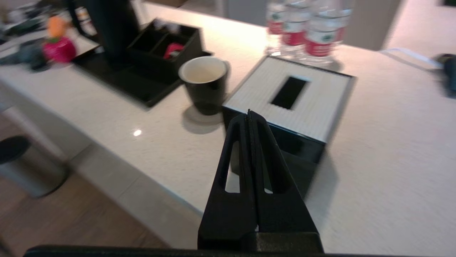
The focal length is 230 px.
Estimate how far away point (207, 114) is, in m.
0.476
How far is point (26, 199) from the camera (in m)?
1.356
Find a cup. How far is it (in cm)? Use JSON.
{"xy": [205, 71], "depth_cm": 47.4}
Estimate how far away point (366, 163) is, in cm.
36.5
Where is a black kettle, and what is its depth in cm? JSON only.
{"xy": [111, 13], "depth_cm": 55.2}
